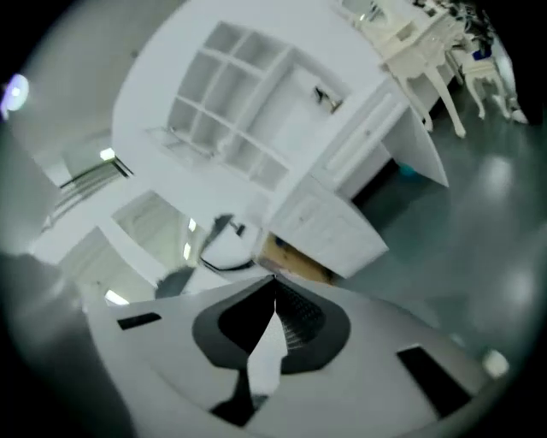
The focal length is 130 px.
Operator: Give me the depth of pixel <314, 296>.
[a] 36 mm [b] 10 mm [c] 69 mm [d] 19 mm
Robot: [c] 69 mm
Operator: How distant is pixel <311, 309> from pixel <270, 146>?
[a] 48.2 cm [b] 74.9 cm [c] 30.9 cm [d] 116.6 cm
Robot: [d] 116.6 cm
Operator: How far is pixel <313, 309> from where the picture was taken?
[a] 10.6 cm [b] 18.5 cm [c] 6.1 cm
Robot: [c] 6.1 cm
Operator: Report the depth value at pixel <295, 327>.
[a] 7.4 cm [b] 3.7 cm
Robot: [a] 7.4 cm
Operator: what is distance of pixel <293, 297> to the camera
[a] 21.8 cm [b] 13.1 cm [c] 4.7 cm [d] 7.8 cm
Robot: [d] 7.8 cm
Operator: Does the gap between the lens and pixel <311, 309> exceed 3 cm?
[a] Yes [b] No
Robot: [a] Yes
